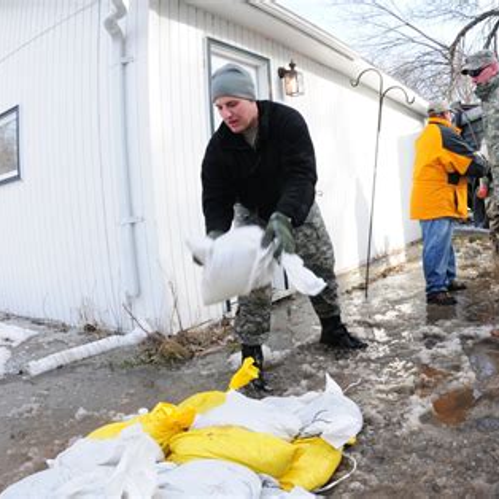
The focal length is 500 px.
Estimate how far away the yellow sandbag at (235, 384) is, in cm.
218.8
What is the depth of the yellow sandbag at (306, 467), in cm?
190.9
